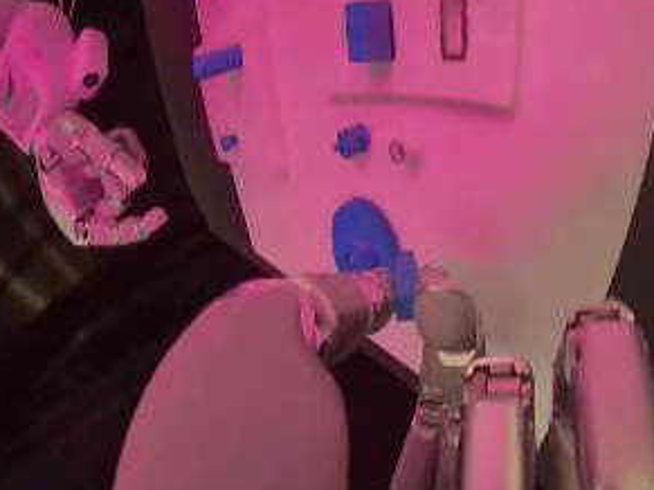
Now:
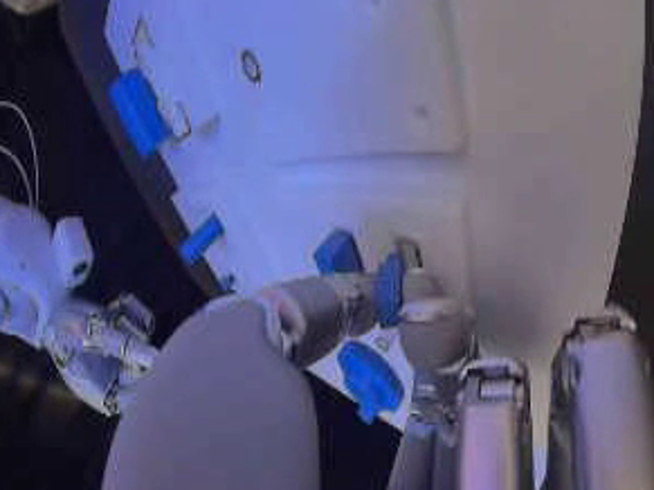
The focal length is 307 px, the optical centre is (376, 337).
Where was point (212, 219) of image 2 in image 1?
[235, 48]
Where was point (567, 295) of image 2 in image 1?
[624, 111]
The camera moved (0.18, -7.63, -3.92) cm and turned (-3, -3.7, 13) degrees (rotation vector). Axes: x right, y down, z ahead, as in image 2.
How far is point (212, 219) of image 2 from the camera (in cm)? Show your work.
Same point in image 1: (235, 48)
Lens distortion: too large to triangulate
Depth by eye ≈ 21.6 cm
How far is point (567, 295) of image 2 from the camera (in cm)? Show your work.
Same point in image 1: (624, 111)
Lens distortion: too large to triangulate
Depth by eye ≈ 10.8 cm
